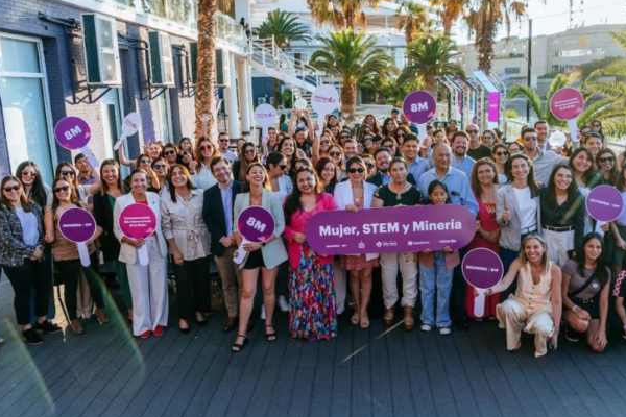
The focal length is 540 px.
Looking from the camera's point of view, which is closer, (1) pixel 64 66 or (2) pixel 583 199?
(2) pixel 583 199

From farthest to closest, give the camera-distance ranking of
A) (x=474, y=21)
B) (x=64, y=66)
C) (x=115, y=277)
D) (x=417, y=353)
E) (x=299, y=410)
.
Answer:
(x=474, y=21) → (x=64, y=66) → (x=115, y=277) → (x=417, y=353) → (x=299, y=410)

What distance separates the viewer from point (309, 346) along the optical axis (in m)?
5.30

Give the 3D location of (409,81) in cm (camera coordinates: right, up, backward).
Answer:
(491, 645, -2764)

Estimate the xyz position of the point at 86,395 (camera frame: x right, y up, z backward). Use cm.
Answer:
(-190, -157, -455)

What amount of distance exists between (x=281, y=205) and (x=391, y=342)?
5.64 feet

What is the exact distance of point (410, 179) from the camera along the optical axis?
18.7ft

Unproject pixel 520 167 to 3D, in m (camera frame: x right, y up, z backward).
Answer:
(2.02, 0.40, -5.30)

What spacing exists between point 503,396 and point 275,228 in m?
2.44

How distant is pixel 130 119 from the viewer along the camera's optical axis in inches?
319

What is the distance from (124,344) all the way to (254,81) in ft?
134

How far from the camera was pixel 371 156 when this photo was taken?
7319mm

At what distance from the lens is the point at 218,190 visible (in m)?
5.53

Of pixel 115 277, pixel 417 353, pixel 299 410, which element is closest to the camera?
pixel 299 410

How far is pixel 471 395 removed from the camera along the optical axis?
4.32 metres

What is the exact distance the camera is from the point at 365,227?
17.0ft

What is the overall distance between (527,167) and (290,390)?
3.09 metres

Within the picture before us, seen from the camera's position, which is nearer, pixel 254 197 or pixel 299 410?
pixel 299 410

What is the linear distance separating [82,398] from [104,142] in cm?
829

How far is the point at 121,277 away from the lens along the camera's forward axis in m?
5.81

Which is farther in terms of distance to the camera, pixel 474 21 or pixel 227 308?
pixel 474 21

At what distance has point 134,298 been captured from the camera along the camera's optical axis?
5.58 m

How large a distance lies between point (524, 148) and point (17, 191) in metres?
5.88
